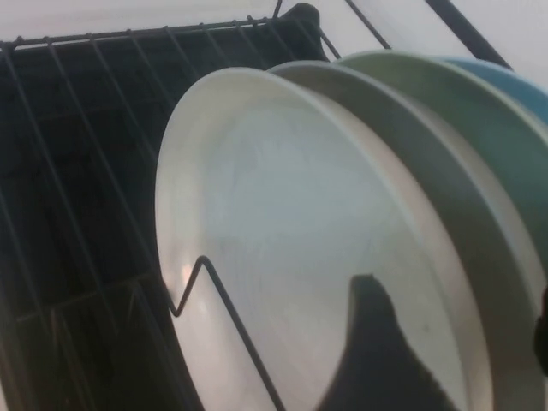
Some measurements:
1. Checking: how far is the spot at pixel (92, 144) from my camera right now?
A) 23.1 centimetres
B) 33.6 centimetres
B)
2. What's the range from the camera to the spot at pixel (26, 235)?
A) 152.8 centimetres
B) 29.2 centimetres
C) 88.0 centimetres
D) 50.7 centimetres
B)
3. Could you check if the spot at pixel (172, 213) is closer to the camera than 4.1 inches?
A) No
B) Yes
A)
